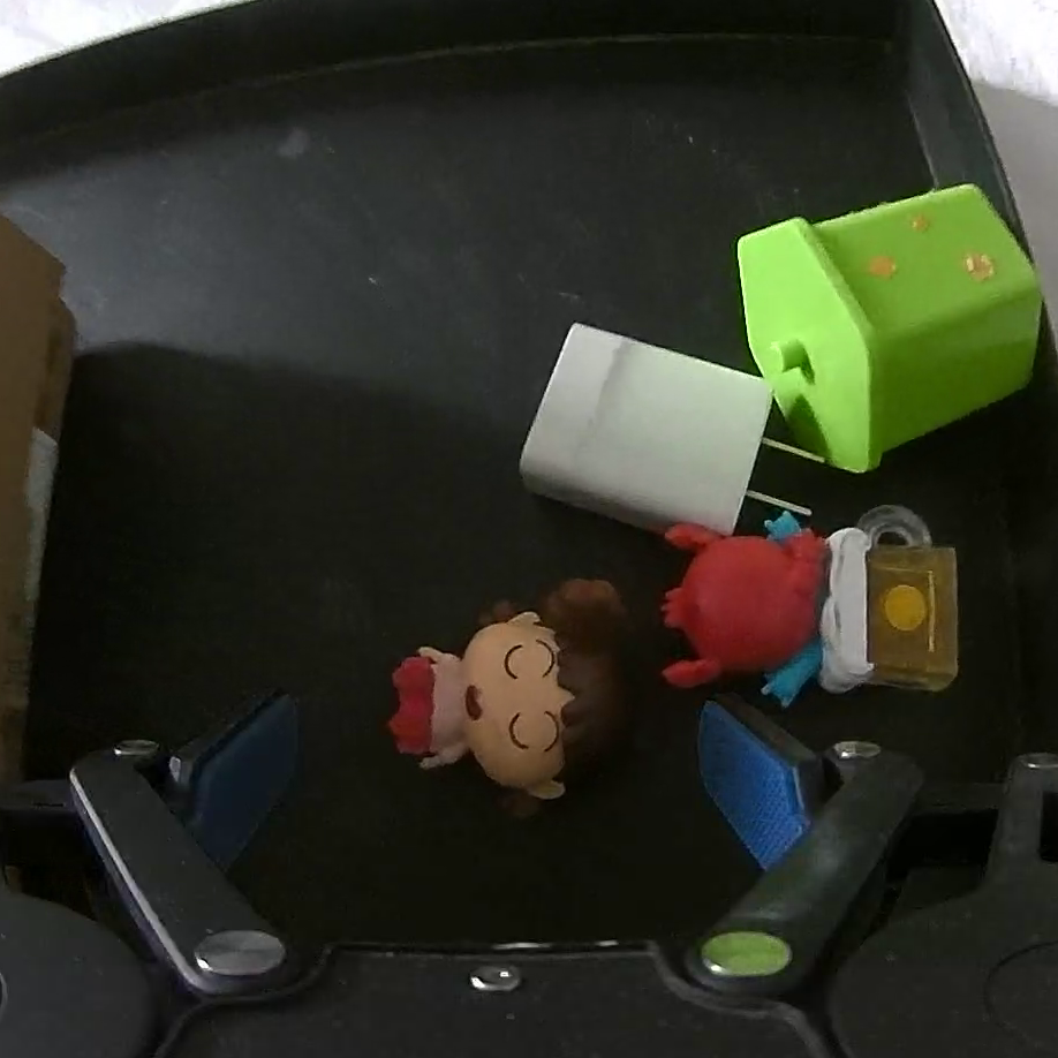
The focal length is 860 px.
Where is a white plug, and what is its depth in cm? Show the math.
Pixel: (645, 432)
Endpoints: (540, 404), (754, 468)
Span in pixels = sqrt((754 - 540)^2 + (468 - 404)^2) = 223 px
True span: about 4.6 cm
Distance = focal length * true span / span in pixels = 860 * 4.6 / 223 = 17.7 cm
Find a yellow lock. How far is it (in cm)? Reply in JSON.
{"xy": [911, 617], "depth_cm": 14.9}
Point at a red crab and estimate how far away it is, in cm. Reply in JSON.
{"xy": [743, 605], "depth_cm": 15.5}
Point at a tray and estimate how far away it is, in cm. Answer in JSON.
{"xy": [415, 202], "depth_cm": 22.3}
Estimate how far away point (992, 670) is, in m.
0.16
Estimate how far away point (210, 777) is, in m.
0.10
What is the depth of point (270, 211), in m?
0.23
